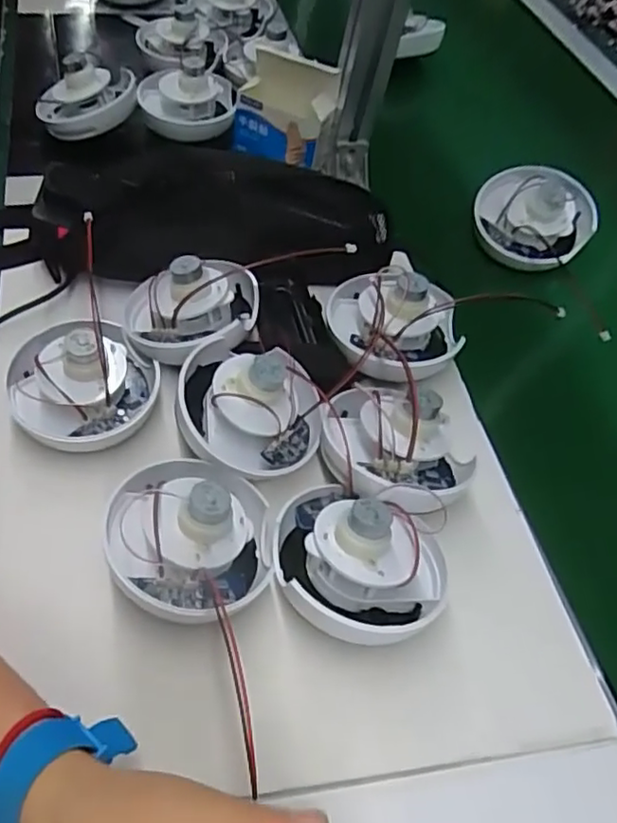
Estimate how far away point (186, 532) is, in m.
0.35
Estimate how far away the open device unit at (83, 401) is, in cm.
45.2
